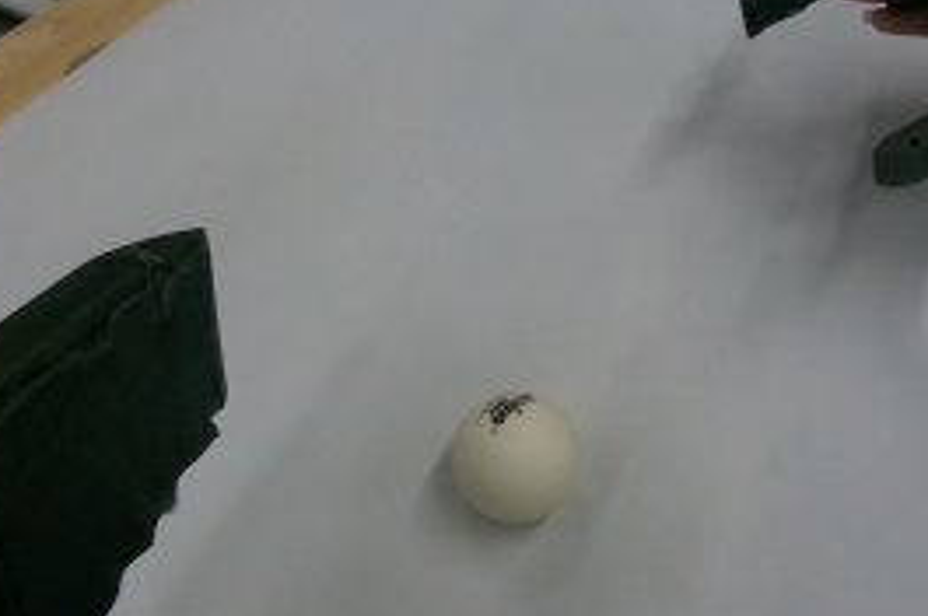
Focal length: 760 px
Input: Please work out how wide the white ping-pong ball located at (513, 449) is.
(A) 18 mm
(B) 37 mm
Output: (B)
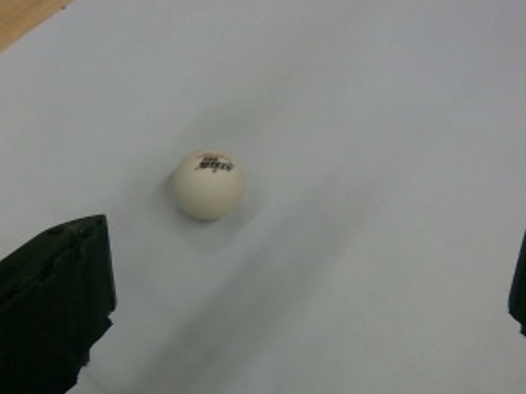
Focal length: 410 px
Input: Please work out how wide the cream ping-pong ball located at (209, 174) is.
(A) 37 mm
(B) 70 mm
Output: (A)
